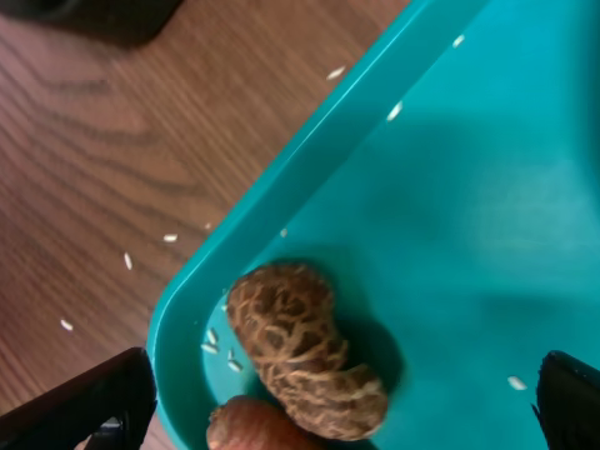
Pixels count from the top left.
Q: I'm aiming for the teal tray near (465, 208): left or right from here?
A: right
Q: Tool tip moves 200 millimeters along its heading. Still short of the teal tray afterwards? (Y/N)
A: N
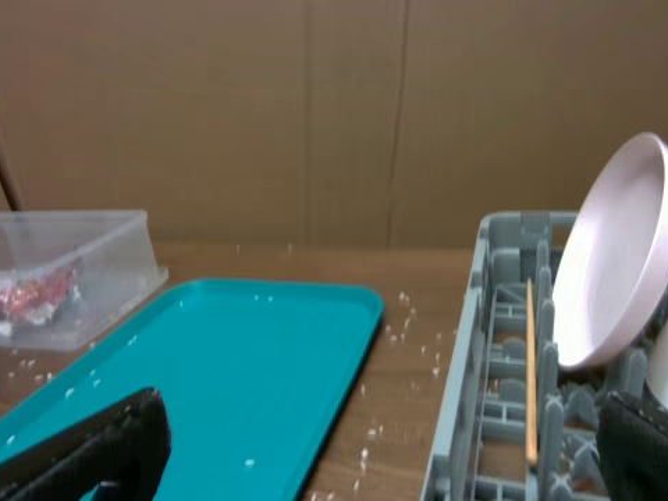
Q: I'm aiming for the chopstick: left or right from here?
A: right
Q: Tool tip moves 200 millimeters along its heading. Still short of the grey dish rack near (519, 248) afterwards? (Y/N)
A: Y
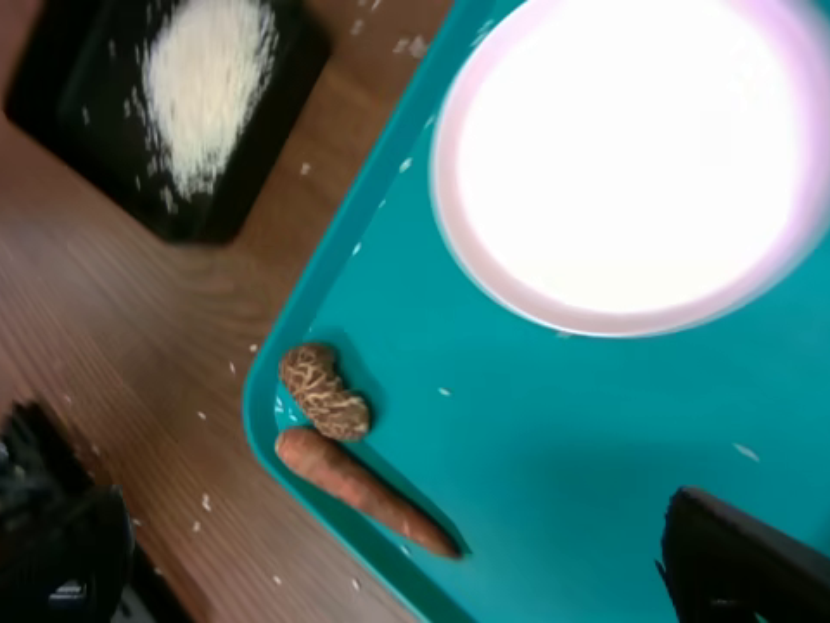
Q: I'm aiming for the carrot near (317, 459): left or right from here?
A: left
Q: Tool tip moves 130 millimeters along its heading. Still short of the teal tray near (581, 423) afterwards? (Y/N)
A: Y
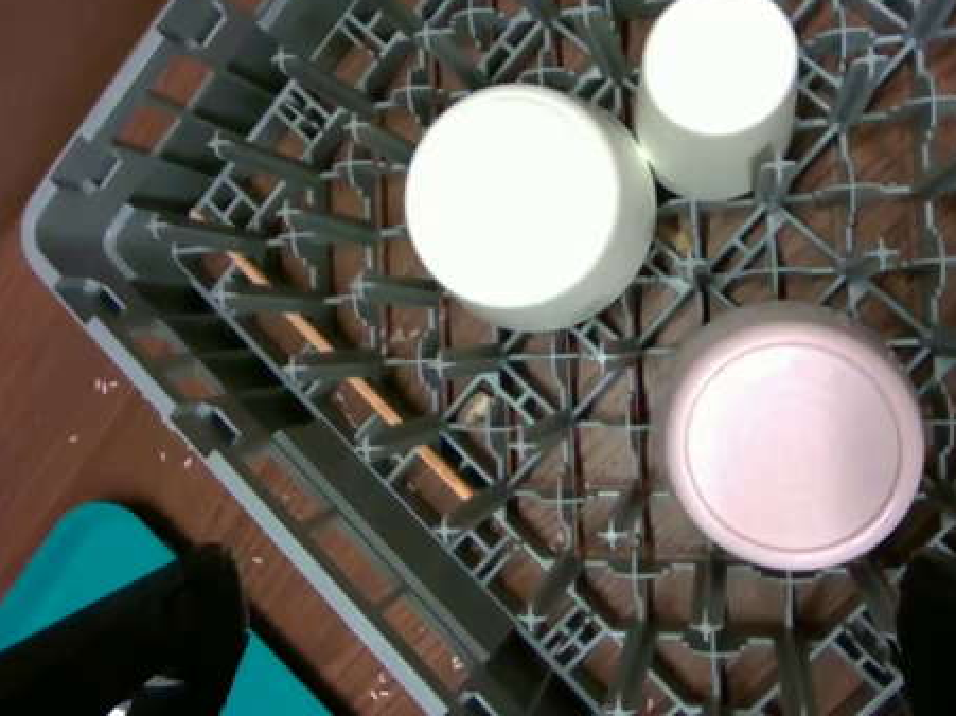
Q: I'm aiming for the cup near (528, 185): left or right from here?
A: left
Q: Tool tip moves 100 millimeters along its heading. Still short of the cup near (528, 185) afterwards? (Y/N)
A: Y
